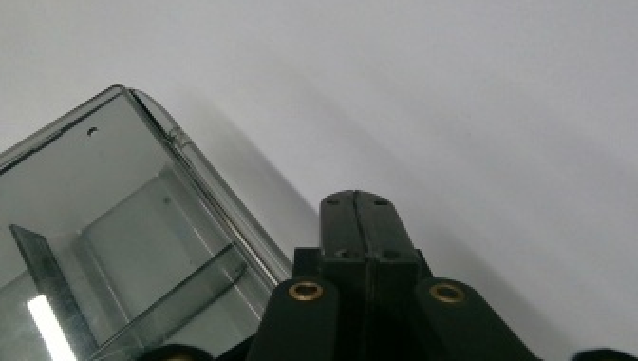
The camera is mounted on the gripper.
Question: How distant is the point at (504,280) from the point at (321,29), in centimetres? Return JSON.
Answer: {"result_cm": 14.1}

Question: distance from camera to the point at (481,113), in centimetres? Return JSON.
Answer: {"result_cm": 17.3}

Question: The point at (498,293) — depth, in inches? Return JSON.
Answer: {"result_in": 5.5}

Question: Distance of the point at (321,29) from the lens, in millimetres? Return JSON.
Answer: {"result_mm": 207}

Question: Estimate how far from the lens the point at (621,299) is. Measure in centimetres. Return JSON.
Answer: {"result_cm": 13.4}

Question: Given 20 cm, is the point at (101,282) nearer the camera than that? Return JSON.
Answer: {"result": true}

